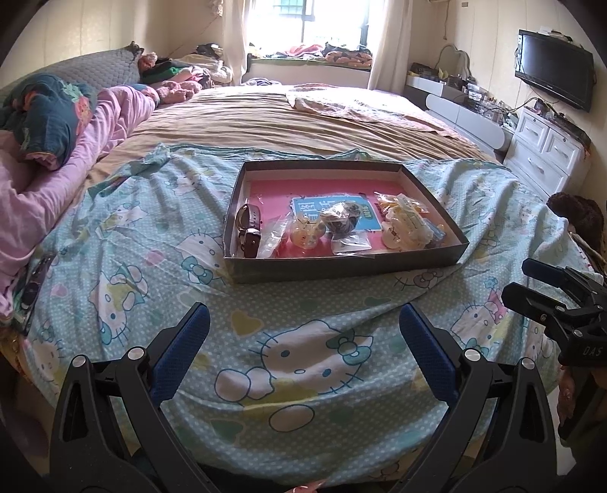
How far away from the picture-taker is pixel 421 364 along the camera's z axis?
8.0 cm

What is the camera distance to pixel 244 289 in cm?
23.7

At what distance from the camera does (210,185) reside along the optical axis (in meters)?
0.380

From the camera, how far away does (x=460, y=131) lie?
58.21 inches

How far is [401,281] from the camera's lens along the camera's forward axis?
0.248 metres

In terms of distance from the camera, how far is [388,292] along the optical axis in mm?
241

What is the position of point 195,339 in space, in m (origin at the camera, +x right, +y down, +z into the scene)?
(-0.048, 0.044, 0.091)

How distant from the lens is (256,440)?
137mm

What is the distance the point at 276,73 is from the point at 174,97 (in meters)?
1.655

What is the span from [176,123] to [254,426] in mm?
952

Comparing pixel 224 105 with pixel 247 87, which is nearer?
pixel 224 105

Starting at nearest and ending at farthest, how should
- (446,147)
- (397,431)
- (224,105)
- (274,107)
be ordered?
(397,431) → (446,147) → (274,107) → (224,105)

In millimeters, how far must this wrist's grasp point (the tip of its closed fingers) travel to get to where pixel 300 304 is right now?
100

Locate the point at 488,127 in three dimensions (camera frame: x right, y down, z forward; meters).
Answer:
(1.377, -0.853, 1.164)

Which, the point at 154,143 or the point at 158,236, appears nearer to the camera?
the point at 158,236

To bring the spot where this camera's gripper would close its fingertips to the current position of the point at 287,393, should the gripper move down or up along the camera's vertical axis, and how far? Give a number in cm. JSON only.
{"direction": "down", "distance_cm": 8.5}

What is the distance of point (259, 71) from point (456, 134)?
237.5 cm

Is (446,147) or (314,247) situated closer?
(314,247)

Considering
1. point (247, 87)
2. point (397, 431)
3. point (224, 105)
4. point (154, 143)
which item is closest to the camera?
point (397, 431)

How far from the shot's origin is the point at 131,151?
0.555m

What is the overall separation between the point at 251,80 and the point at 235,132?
81.93 inches

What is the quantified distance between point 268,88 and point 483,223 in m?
1.473

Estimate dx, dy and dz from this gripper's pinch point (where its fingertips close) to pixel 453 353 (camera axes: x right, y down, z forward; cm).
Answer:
(5.4, 0.5, -6.6)

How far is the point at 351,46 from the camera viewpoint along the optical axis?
79.63 inches

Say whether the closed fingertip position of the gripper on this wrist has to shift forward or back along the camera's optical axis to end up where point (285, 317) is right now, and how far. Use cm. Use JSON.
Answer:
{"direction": "forward", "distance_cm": 8.2}

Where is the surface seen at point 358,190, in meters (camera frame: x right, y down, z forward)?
(0.096, -0.089, 0.389)

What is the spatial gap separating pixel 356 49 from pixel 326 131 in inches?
98.81
